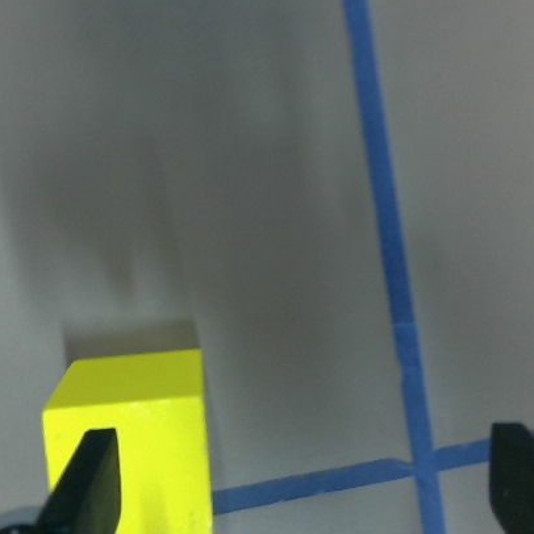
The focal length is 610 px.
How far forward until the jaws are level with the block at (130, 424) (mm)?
approx. 28 mm

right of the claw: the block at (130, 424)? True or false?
false

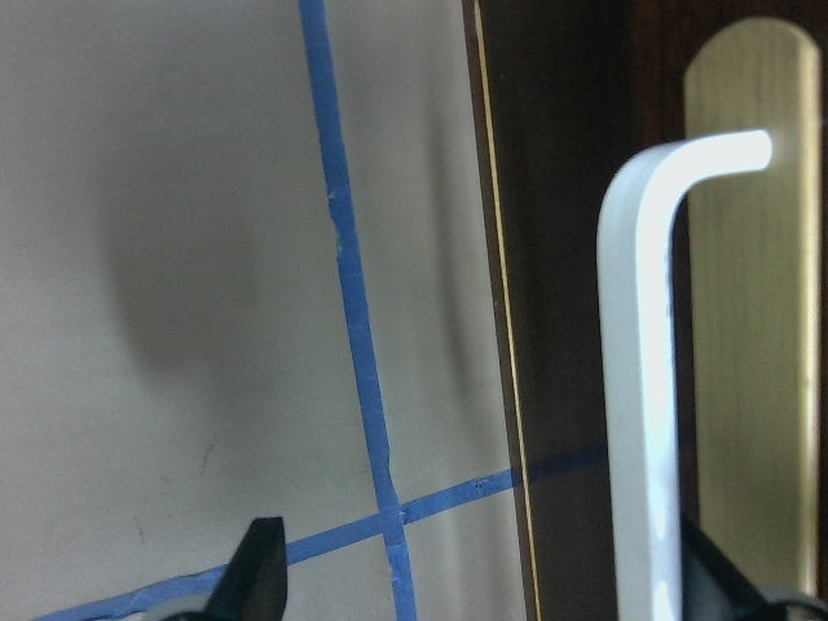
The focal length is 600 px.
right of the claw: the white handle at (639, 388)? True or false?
true

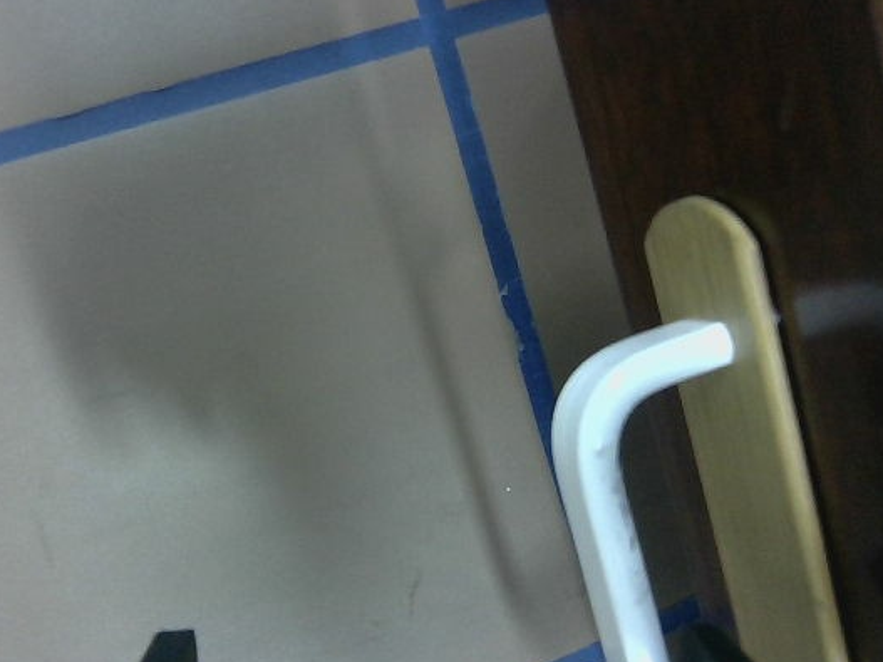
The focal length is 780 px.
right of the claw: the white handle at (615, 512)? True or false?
true

